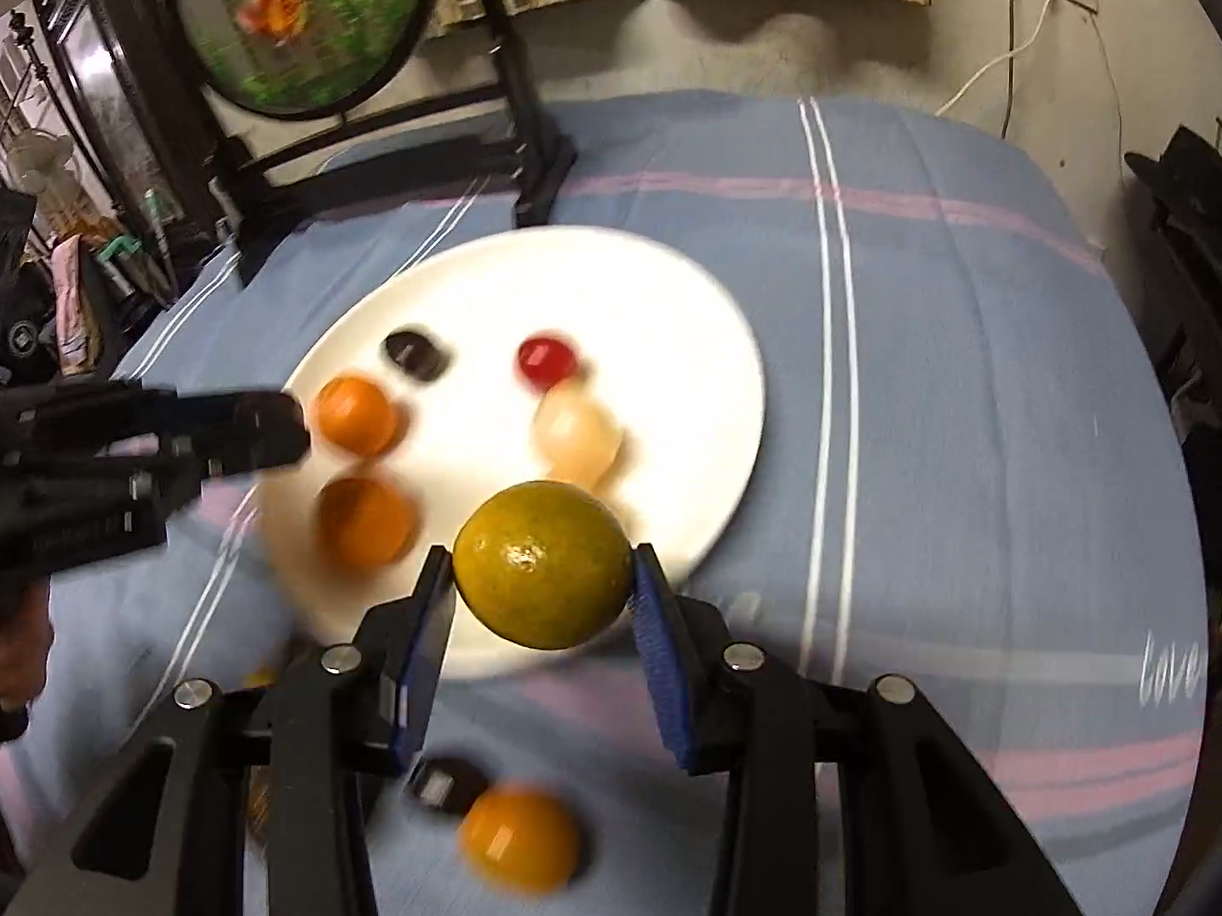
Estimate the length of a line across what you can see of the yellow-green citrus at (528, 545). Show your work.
Physical size ≈ 3.8 cm
Opposite edges: (491, 497), (597, 634)
Size in the image = √((597 - 491)² + (634 - 497)²) = 173 px
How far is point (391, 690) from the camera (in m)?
0.07
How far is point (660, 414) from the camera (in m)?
0.24
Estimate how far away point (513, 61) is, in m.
0.32
